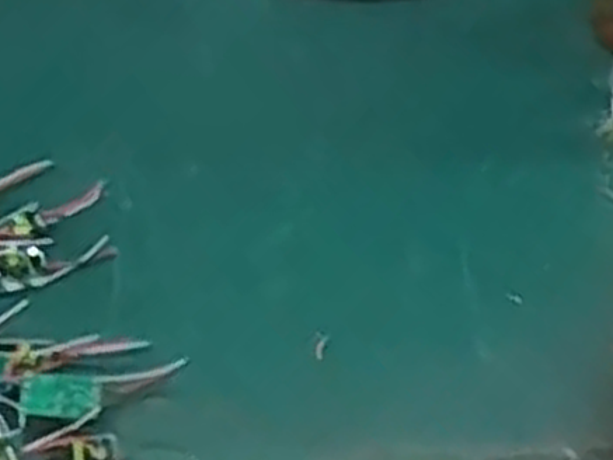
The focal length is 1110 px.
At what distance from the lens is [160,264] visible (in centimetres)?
59.9

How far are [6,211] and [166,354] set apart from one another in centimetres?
14.5

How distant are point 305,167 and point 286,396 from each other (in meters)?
0.160

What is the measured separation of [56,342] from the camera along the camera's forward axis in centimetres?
54.2

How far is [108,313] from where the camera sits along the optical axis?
57.0cm

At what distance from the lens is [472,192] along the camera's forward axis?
60.8cm

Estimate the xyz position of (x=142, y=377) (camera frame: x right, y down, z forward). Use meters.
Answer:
(-0.078, 0.070, 0.531)

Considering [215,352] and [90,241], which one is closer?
[215,352]

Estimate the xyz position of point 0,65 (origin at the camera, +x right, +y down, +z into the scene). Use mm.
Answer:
(-290, -157, 1056)

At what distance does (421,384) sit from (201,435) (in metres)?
0.106

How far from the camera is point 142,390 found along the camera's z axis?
0.534 m

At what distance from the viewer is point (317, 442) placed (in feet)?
1.688

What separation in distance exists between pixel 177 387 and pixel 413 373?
4.48 inches

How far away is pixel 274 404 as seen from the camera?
20.93 inches

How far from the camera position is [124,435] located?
20.56 inches

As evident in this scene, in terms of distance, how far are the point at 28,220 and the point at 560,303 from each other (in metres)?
0.286

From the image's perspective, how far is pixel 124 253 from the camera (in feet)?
1.989

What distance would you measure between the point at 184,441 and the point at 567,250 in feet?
0.704

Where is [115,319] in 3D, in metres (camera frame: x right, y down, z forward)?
(-0.097, 0.045, 0.568)
